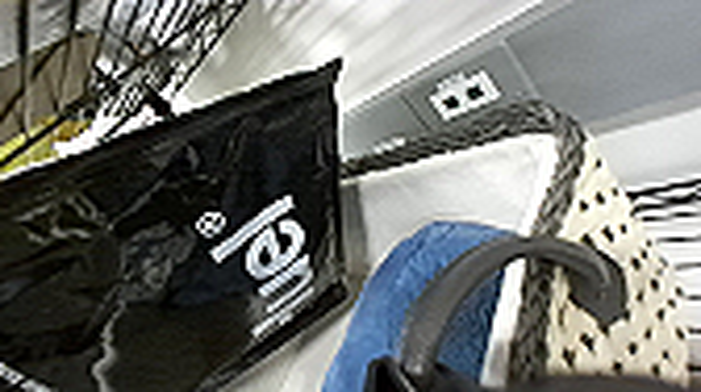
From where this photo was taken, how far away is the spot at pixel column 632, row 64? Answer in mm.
Maybe 303 millimetres.
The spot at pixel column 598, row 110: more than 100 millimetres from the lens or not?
yes
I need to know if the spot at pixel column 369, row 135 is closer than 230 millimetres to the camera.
no
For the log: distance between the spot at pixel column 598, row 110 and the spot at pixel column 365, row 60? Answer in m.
0.271 metres or so.
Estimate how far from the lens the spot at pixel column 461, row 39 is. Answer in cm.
The depth is 40.0 centimetres.
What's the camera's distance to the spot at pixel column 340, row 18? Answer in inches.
It's about 17.9 inches away.
